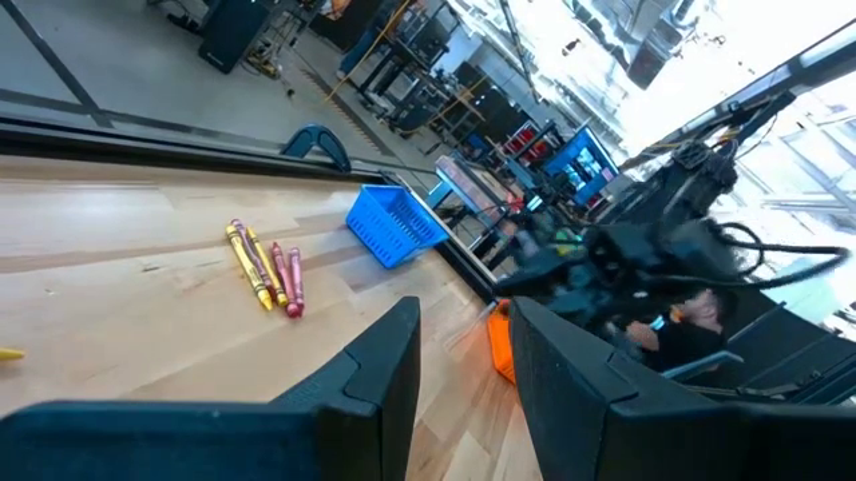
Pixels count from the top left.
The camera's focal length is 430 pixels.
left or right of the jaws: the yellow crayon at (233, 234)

left

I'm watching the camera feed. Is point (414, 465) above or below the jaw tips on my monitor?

below

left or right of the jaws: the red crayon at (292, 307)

left

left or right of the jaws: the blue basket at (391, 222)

left

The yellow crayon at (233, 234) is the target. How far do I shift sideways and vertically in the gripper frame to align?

7.3 inches to the left; 2.6 inches down

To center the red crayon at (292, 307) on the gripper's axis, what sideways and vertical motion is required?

5.1 inches to the left; 4.7 inches down

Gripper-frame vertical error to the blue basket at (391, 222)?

4.1 inches down

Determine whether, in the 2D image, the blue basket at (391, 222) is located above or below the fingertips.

above

